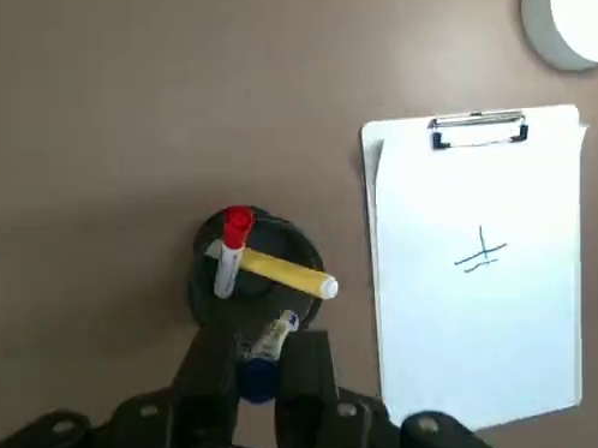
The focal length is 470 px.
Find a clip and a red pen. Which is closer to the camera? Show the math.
Clip: pixel (478, 131), depth ≈ 42.0 cm
Red pen: pixel (232, 244), depth ≈ 27.8 cm
Compare the depths: 27.8 < 42.0
Closer: red pen
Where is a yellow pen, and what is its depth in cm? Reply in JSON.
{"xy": [283, 272], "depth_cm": 31.1}
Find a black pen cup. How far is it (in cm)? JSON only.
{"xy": [263, 298], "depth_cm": 39.3}
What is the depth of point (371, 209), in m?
0.411
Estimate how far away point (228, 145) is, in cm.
38.1
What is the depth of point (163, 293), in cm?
38.3
